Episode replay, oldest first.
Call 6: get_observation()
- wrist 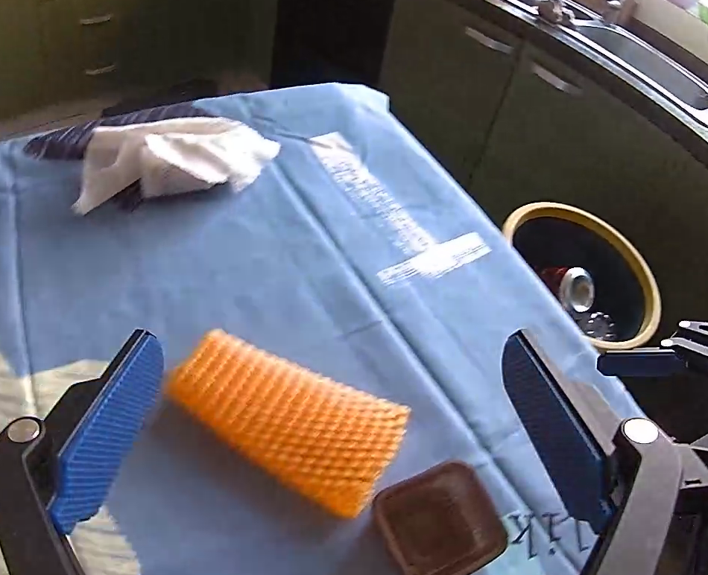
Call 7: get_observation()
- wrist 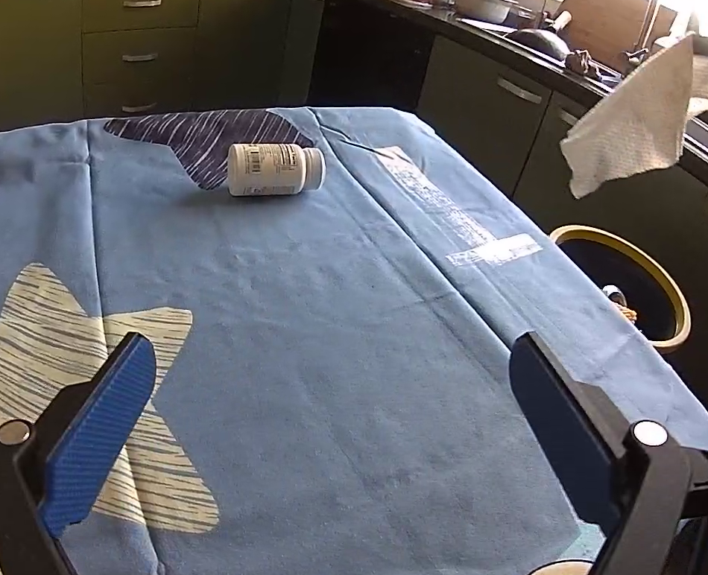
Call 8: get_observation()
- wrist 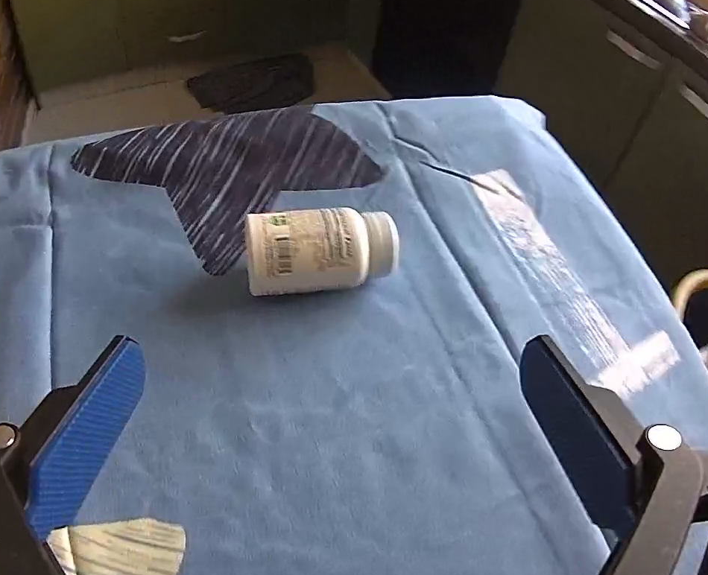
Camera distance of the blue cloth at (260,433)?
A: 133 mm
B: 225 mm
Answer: B
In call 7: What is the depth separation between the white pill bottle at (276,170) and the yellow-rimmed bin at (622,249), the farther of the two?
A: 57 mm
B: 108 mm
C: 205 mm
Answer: C
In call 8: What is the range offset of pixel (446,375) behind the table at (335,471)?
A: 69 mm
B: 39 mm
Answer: B
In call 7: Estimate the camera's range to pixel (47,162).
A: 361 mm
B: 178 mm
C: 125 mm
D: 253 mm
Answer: A
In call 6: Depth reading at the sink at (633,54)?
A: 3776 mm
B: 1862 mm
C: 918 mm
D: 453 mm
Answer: C
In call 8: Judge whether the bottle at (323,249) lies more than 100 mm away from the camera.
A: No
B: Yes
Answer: B
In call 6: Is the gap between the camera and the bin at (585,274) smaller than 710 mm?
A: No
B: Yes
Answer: B
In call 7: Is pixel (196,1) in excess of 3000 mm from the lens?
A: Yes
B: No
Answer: B
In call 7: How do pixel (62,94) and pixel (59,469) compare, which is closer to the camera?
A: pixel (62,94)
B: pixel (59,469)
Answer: B
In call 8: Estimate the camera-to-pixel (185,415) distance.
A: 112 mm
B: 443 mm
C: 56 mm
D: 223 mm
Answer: D
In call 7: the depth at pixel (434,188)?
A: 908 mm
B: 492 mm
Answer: B
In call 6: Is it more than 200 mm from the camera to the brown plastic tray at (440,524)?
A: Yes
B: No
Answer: A
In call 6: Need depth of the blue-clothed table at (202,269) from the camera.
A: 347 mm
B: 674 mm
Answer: A
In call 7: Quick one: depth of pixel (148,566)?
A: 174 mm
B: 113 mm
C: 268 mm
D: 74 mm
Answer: A
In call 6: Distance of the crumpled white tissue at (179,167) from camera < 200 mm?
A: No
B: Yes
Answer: A
